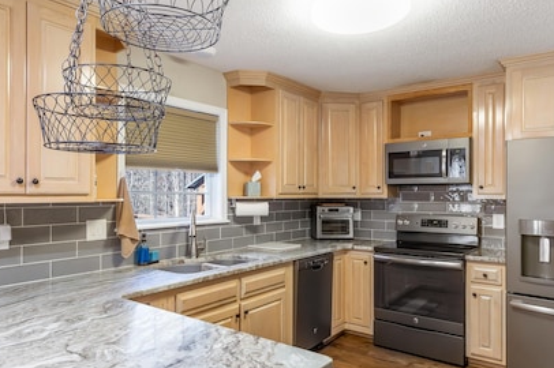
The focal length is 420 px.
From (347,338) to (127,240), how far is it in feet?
7.66

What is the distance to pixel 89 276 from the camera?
7.69ft

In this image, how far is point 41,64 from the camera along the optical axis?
1940 mm

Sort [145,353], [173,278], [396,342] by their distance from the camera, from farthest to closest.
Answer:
[396,342] > [173,278] > [145,353]

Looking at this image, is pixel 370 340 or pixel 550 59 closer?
pixel 550 59

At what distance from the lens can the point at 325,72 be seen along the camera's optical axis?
3.48 meters

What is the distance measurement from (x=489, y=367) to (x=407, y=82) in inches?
95.5

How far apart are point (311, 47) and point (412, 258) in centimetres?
187

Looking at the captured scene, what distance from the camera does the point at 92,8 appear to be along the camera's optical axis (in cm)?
212

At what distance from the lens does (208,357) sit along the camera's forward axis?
1.20 meters

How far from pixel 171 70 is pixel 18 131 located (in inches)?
51.9

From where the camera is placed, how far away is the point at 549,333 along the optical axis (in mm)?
2812

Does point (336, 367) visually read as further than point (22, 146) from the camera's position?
Yes

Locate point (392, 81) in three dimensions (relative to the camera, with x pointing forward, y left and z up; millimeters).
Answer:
(3720, -1008, 903)

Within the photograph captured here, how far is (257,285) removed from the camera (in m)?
2.85

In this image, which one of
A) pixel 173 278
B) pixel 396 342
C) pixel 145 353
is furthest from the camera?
pixel 396 342

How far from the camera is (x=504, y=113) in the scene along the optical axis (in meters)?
3.38

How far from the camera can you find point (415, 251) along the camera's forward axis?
354 centimetres

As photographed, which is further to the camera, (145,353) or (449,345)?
(449,345)

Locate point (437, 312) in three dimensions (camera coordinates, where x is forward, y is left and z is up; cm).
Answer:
(336, -128, -103)

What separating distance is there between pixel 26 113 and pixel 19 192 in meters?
0.36

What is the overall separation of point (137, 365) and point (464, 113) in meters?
3.64

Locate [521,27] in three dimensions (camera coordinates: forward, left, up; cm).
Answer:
(256, -146, 93)
